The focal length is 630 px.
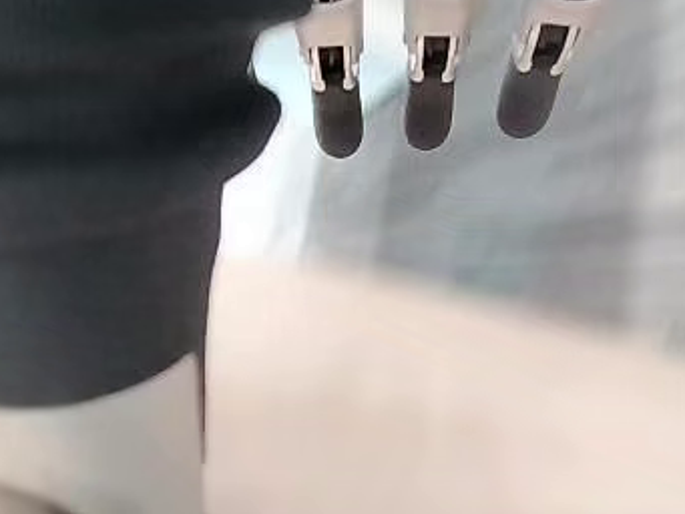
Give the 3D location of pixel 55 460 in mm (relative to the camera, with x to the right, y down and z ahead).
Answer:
(-30, 21, 63)

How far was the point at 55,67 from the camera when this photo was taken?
0.047m

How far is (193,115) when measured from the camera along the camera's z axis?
0.054 meters

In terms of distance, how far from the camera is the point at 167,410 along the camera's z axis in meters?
0.067

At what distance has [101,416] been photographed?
0.062 m

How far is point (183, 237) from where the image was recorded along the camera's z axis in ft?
0.196

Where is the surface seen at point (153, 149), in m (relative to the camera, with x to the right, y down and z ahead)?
(-0.016, -0.009, 0.053)

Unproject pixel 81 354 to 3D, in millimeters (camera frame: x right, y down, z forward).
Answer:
(-25, 9, 59)

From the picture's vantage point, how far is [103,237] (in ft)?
0.176

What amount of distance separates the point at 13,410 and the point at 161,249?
0.023 m

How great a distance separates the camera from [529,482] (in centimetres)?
17.0

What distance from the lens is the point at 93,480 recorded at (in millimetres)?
66

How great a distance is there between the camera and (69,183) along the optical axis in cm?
5.0
